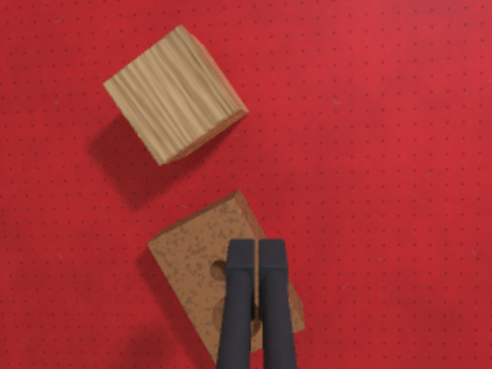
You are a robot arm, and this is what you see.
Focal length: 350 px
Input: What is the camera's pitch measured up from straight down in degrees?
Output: Around 12°
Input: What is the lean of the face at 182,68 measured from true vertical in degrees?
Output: Around 90°
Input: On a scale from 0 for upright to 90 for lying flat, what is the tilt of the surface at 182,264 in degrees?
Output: Around 90°
